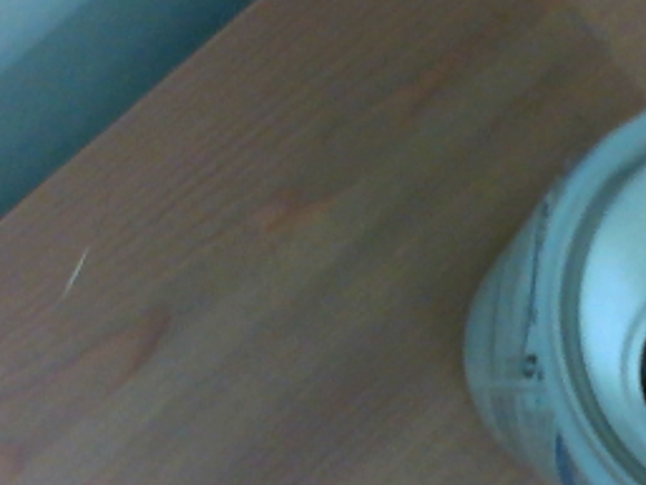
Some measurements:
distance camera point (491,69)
33.1 centimeters
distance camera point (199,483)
32.1 centimeters
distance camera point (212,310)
32.6 centimeters
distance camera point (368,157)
32.9 centimeters
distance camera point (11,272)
32.8 centimeters
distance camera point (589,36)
33.1 centimeters
